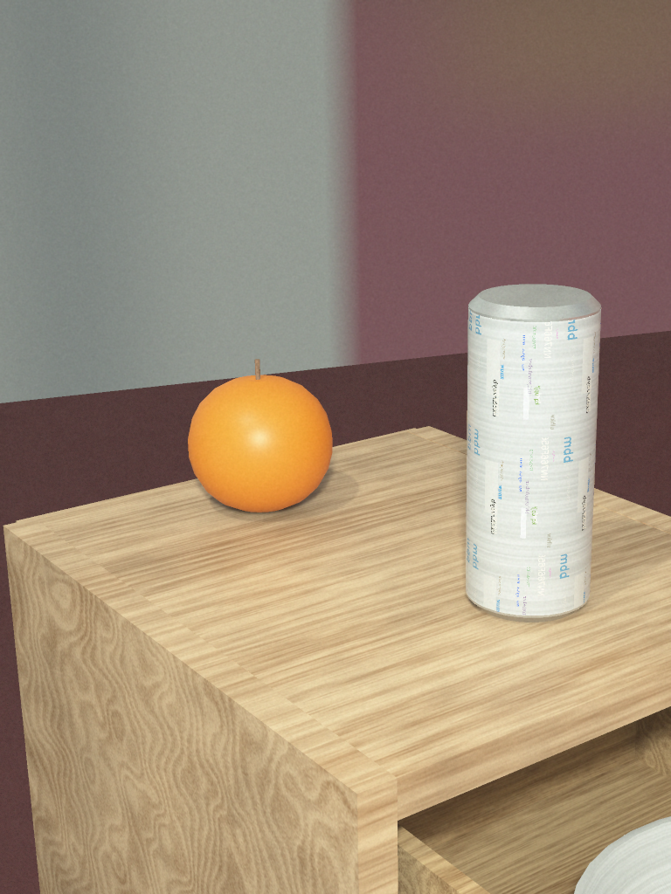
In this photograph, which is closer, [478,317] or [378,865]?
[378,865]

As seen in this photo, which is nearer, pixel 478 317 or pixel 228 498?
pixel 478 317

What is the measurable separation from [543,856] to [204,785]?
165 mm

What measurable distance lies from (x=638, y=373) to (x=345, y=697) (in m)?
4.952

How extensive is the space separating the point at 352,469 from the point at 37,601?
0.628ft

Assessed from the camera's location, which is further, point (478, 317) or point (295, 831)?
point (478, 317)

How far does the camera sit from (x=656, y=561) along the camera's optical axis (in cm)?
64.1

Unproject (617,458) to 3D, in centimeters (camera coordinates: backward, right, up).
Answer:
(-436.8, 88.1, -3.7)

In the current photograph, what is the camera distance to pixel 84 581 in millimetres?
631

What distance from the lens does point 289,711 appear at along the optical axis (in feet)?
1.685

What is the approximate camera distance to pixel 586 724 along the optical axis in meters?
0.519

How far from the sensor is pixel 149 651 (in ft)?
1.898

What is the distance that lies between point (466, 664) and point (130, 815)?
7.35 inches

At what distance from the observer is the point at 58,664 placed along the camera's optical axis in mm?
673

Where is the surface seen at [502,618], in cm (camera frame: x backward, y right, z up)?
(-58.5, 7.0, -7.2)

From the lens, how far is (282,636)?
1.886 ft

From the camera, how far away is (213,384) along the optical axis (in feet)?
17.365
